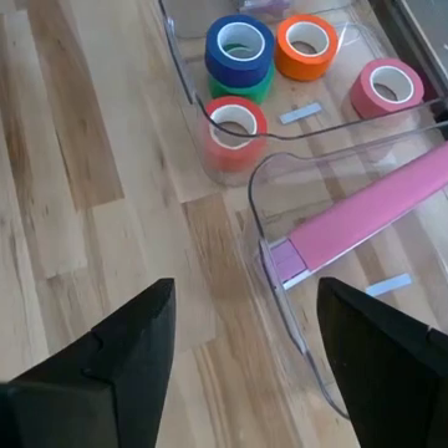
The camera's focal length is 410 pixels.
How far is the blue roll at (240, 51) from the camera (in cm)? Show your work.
True size ≈ 5.9 cm
Opposite edges: (205, 51), (273, 51)
Size in pixels = 273 − 205 = 68 px
Distance = focal length × true size / size in pixels = 410 × 5.9 / 68 = 35.6 cm
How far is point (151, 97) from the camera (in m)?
0.39
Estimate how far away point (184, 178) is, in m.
0.37
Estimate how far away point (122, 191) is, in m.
0.36
